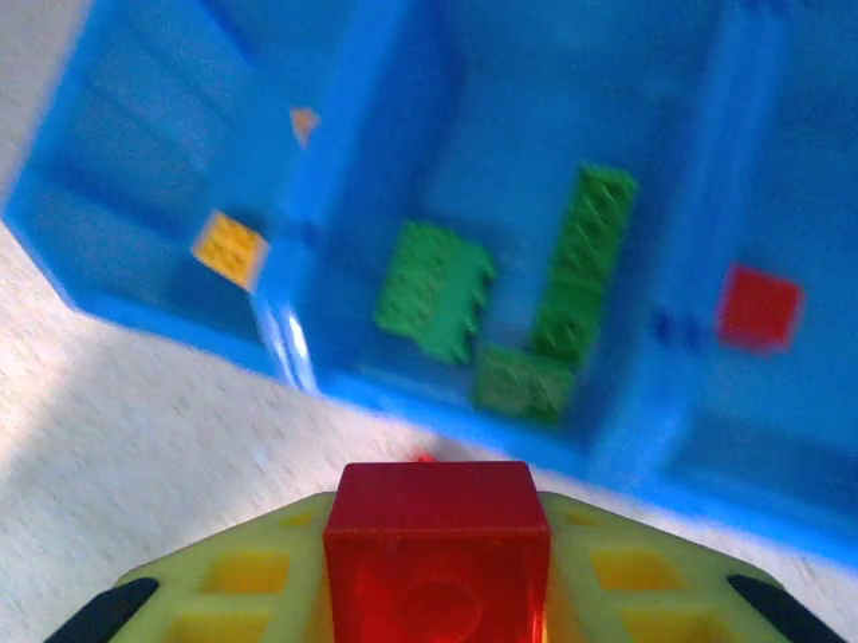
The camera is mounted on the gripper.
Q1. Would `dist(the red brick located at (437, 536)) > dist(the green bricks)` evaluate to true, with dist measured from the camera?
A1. no

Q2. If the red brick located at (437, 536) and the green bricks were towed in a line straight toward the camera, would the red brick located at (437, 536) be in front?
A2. yes

